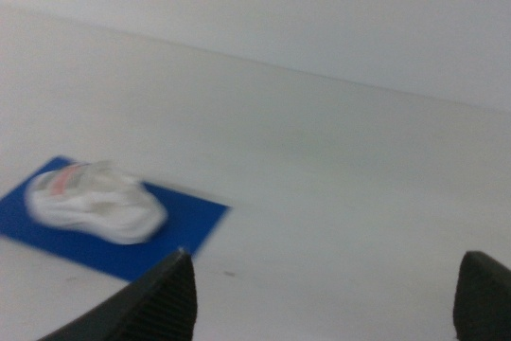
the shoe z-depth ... 34 centimetres
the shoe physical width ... 6 centimetres
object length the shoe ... 12 centimetres
